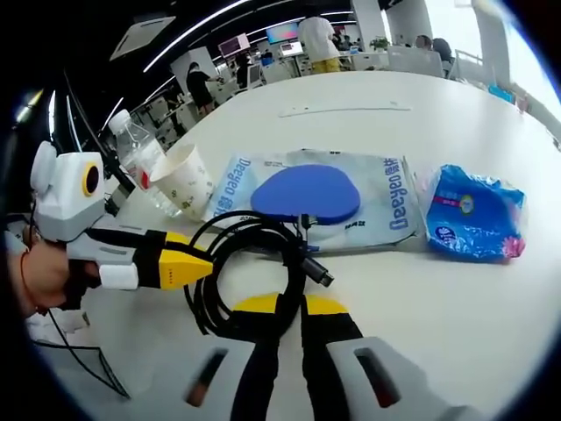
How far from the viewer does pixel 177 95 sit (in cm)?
358.6

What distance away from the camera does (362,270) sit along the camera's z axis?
5.07 inches

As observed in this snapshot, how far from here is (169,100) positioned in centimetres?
357.2

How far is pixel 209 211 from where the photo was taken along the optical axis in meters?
0.196

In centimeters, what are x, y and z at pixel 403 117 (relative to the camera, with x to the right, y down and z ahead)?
(21.0, -17.5, 25.9)

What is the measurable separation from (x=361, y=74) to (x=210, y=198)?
775 mm

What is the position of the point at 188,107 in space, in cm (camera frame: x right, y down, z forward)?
(-217.4, -229.9, 311.0)

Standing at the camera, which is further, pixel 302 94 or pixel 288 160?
pixel 302 94

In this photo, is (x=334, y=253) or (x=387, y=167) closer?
(x=334, y=253)

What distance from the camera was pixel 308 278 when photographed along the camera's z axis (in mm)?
137

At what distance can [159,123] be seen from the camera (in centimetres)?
365.8

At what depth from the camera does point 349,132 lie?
25.9 cm

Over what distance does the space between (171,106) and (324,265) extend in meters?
5.407

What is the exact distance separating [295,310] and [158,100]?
5954mm

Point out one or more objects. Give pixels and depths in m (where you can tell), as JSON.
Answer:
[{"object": "coil", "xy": [254, 263], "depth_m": 0.159}, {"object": "flat wipes packet", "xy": [386, 197], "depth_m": 0.150}, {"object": "blue disc", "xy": [307, 193], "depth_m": 0.181}, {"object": "blue tissue pack", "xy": [473, 210]}]

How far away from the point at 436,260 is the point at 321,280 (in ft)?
0.319

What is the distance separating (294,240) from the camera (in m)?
0.139

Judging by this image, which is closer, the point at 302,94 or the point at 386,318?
the point at 386,318
